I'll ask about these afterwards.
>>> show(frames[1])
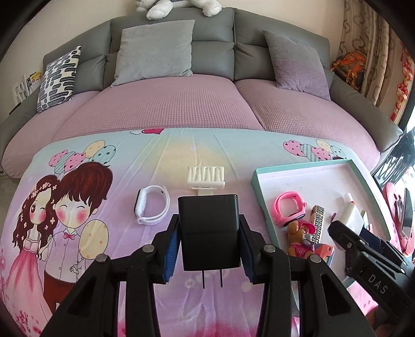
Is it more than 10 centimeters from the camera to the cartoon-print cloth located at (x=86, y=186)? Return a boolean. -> True
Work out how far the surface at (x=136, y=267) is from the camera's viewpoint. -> 6.2 centimeters
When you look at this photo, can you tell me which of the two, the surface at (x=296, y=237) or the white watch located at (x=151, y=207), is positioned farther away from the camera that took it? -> The white watch located at (x=151, y=207)
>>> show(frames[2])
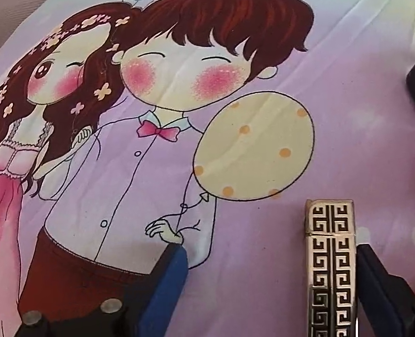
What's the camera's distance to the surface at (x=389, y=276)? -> 8.0 centimeters
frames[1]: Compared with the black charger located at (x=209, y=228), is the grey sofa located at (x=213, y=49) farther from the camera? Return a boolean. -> True
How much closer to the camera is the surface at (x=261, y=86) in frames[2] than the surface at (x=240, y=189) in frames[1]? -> 9.3 centimeters
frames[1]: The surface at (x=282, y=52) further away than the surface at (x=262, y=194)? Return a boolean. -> True
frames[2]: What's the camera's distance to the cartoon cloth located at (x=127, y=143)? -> 16.4 centimeters
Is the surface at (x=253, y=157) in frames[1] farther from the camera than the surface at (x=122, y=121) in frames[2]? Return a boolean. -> True
